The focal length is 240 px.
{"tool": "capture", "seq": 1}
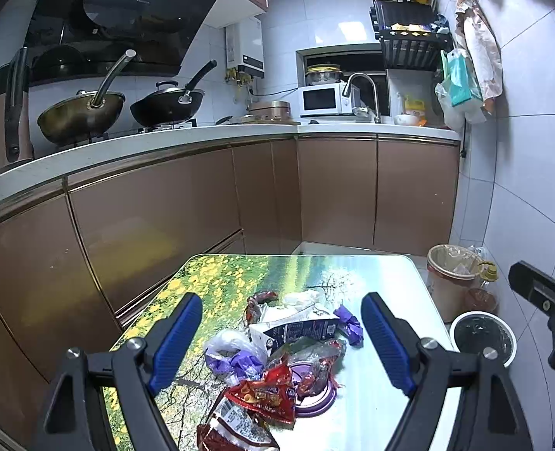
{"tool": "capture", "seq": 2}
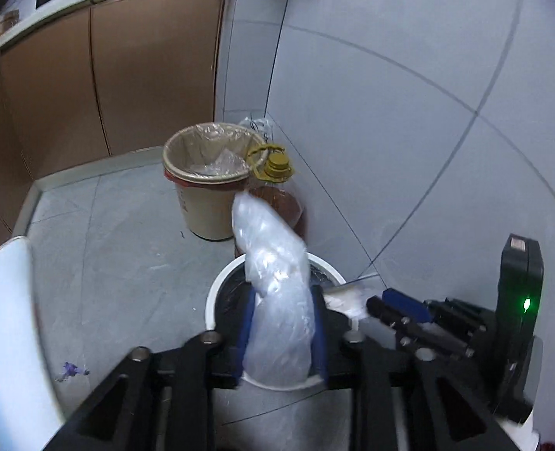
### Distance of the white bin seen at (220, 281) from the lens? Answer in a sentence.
The camera sees the white bin seen at (220, 281) at a depth of 37.3 centimeters.

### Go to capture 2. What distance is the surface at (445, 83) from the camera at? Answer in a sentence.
The camera is separated from the surface at (445, 83) by 19.5 centimeters.

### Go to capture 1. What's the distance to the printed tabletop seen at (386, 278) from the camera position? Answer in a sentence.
Seen from the camera, the printed tabletop seen at (386, 278) lies at a depth of 47.3 centimeters.

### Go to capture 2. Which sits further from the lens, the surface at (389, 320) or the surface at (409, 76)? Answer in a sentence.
In terms of distance to the camera, between the surface at (409, 76) and the surface at (389, 320) the larger belongs to the surface at (409, 76).

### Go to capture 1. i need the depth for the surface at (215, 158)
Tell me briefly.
The depth of the surface at (215, 158) is 73.7 centimeters.

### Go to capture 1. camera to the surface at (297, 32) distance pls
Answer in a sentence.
The surface at (297, 32) appears at a camera distance of 148.9 centimeters.

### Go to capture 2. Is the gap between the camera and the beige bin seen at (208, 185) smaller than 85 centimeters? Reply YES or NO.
YES

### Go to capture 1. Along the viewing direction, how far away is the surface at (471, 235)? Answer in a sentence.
The range from the camera to the surface at (471, 235) is 87.7 centimeters.

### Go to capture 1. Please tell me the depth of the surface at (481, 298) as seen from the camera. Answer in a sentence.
The z-distance from the camera to the surface at (481, 298) is 61.5 centimeters.

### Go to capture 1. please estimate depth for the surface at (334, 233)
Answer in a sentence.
In camera coordinates, the surface at (334, 233) has a depth of 141.3 centimeters.

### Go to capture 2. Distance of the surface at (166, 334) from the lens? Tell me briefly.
The surface at (166, 334) sits 52.6 centimeters from the camera.

